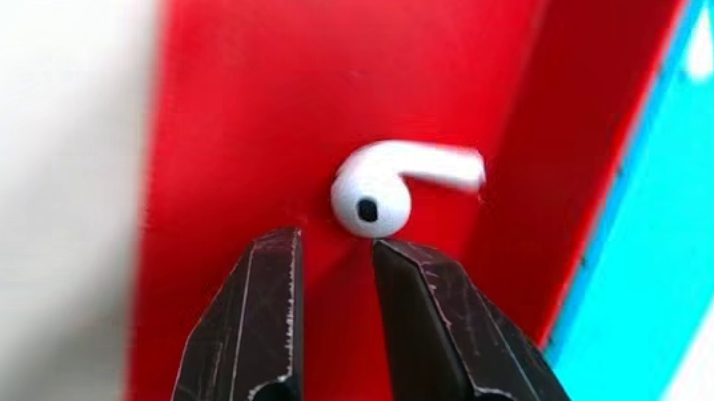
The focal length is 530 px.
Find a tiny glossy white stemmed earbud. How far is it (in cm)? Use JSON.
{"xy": [370, 199], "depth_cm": 9.8}
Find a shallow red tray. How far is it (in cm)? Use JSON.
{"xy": [501, 27], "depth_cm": 9.8}
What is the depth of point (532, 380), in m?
0.063
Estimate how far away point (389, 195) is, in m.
0.098
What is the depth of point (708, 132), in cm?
11.4
